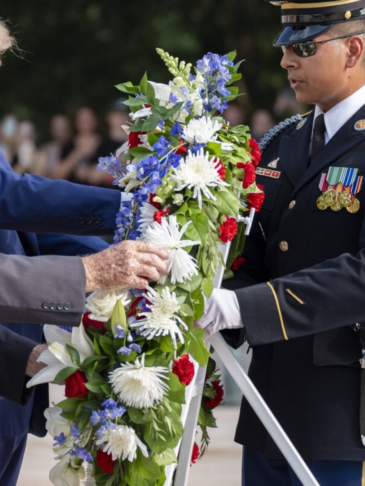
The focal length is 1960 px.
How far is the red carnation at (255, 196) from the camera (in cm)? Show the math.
Edge pixels: (258, 184), (249, 209)
Real size ≈ 8.6 cm
Size in the image = sqrt((258 - 249)^2 + (209 - 184)^2) = 27 px
Depth = focal length * real size / size in the image = 1960 * 8.6 / 27 = 624.3 cm
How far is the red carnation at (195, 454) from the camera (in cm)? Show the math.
Edge pixels: (194, 441), (191, 465)
Real size ≈ 8.6 cm
Size in the image = sqrt((194 - 191)^2 + (465 - 441)^2) = 24 px
Depth = focal length * real size / size in the image = 1960 * 8.6 / 24 = 702.3 cm
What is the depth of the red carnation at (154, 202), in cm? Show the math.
Edge pixels: (150, 193), (159, 210)
Real size ≈ 5.7 cm
Size in the image = sqrt((159 - 150)^2 + (210 - 193)^2) = 19 px
Depth = focal length * real size / size in the image = 1960 * 5.7 / 19 = 588.0 cm
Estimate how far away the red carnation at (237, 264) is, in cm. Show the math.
Edge pixels: (242, 257), (231, 270)
Real size ≈ 6.1 cm
Size in the image = sqrt((242 - 231)^2 + (270 - 257)^2) = 17 px
Depth = focal length * real size / size in the image = 1960 * 6.1 / 17 = 703.3 cm
